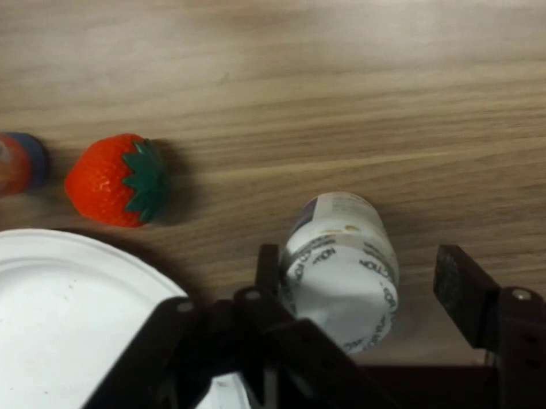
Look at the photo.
Relative to the camera, the red strawberry at (106, 183) sits at a depth of nineteen centimetres.
To fit around the red strawberry at (106, 183), the fingers should spread five centimetres.
